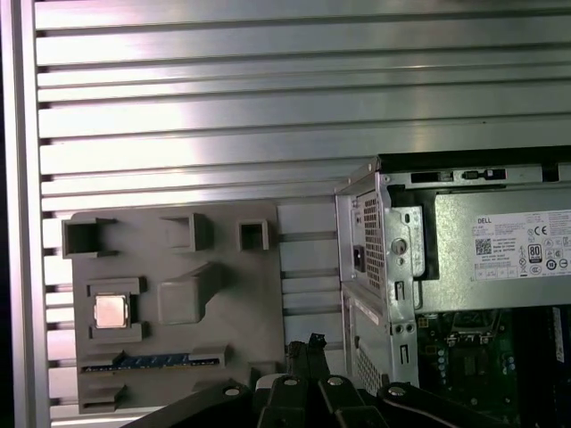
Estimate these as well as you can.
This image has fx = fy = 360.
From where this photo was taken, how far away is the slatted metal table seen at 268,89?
~389 millimetres
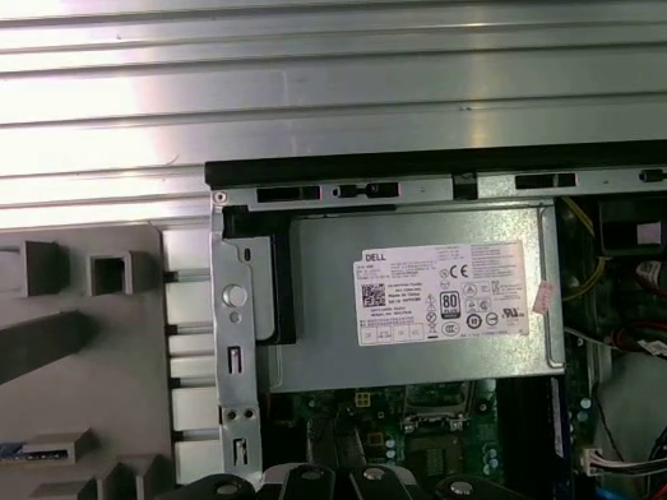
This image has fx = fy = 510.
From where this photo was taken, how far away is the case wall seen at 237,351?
~209 millimetres
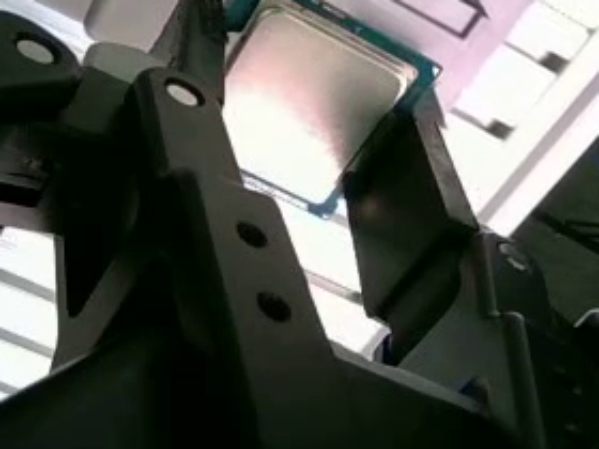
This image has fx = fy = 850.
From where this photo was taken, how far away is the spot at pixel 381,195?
~151 millimetres
